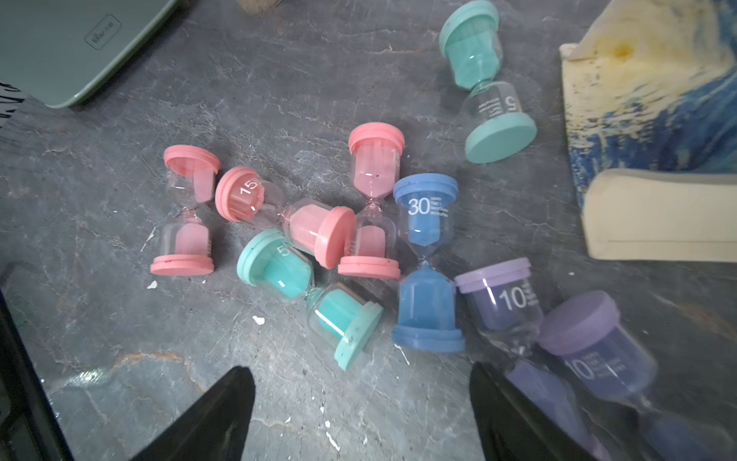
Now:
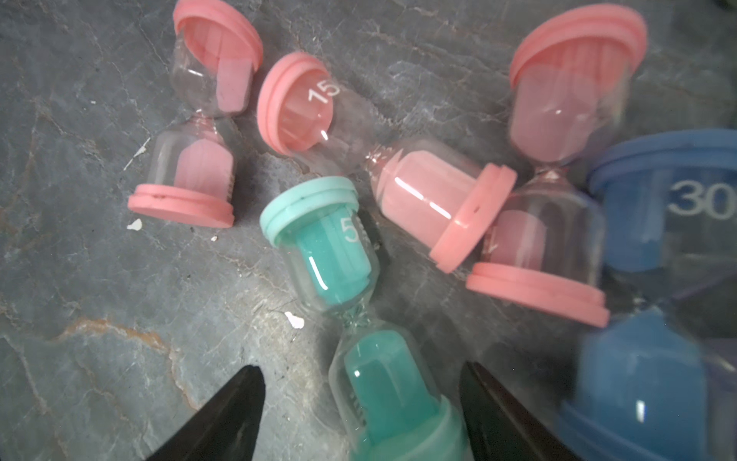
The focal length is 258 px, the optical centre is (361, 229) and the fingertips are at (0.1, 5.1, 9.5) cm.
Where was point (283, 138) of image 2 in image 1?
[233, 214]
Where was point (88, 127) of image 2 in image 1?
[114, 228]
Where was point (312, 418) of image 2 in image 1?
[276, 377]
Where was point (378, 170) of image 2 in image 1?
[286, 220]
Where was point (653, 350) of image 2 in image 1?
[420, 280]
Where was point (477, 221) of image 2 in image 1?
[329, 238]
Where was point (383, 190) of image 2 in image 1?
[289, 231]
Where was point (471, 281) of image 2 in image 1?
[338, 268]
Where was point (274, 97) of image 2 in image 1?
[223, 194]
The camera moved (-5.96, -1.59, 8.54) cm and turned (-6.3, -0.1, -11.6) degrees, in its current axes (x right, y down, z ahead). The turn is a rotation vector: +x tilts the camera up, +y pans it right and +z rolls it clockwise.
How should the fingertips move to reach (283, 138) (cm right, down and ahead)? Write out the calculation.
Match in image 1: (233, 214)
Lens distortion: small
Without the rotation = (233, 214) rotated by (6.3, 0.1, 11.6) degrees = (240, 159)
Disparity in x = 240 - 283 = -43 px
Pixels from centre = 240 - 361 = -121 px
Depth = (focal length * move right - pixels from centre * move ahead) / disparity = (258 * (-5.96) - (-121) * 8.54) / (-43) = (-1537.68 - (-1033.34)) / (-43) = -504.34 / (-43) = 11.7 cm
Right of the camera ≈ -3.5 cm
Down from the camera ≈ -3.8 cm
Offset = (right, down, depth) - fingertips = (-3.5, -3.8, 11.7) - (0.1, 5.1, 9.5) = (-3.6, -8.9, 2.2) cm
Between the fingers? no
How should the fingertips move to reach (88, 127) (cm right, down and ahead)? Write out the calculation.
Match in image 1: (114, 228)
Lens distortion: small
Without the rotation = (114, 228) rotated by (6.3, 0.1, 11.6) degrees = (119, 149)
Disparity in x = 119 - 88 = 31 px
Pixels from centre = 119 - 361 = -242 px
Depth = (focal length * move right - pixels from centre * move ahead) / disparity = (258 * (-5.96) - (-242) * 8.54) / 31 = (-1537.68 - (-2066.68)) / 31 = 529 / 31 = 17.1 cm
Right of the camera ≈ -18.2 cm
Down from the camera ≈ -6.3 cm
Offset = (right, down, depth) - fingertips = (-18.2, -6.3, 17.1) - (0.1, 5.1, 9.5) = (-18.3, -11.4, 7.6) cm
Between the fingers? no
